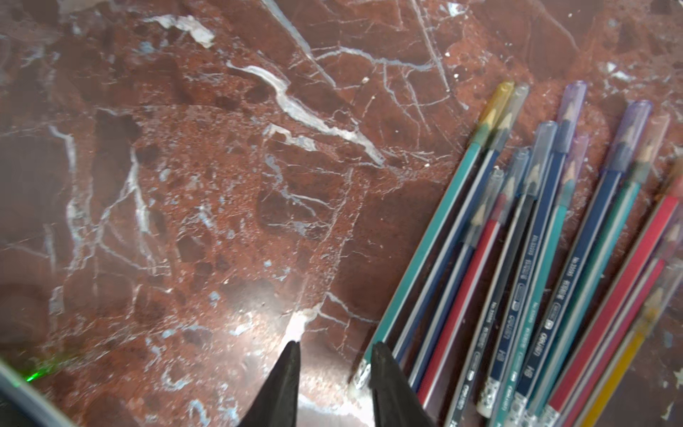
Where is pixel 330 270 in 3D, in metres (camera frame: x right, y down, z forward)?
(-0.002, 0.032, 0.148)

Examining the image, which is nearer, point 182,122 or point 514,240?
point 514,240

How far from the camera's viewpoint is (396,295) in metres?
0.142

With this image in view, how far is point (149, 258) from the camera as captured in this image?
153mm

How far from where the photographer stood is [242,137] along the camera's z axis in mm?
160

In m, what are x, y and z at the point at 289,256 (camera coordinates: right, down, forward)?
(-0.028, 0.024, 0.150)

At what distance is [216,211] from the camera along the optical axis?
0.155 metres

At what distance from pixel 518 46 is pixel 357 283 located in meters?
0.183

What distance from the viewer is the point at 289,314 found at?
14.6 centimetres

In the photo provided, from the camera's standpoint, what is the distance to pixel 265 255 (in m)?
0.151

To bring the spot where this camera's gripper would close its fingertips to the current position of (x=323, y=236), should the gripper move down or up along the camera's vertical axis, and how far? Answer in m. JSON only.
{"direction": "up", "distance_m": 0.039}

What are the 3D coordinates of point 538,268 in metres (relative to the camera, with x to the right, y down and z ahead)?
(0.118, 0.029, 0.138)

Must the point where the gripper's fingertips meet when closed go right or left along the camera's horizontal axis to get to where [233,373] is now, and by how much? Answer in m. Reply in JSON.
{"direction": "left", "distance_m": 0.061}

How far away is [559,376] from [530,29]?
20.4cm

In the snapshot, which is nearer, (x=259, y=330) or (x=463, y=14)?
(x=259, y=330)

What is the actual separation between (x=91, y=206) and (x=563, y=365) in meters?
0.302

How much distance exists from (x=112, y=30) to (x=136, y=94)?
0.052 meters

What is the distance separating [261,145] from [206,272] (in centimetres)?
8.4

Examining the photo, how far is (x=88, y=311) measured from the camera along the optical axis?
0.151 m

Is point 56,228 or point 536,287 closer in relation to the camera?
point 536,287

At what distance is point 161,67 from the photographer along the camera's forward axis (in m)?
0.169

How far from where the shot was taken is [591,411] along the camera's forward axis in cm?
12.9

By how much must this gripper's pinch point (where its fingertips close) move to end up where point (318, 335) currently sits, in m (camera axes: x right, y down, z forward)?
(-0.010, 0.016, 0.049)

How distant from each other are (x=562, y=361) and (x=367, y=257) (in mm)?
118

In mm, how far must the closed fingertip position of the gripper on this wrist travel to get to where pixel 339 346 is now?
53
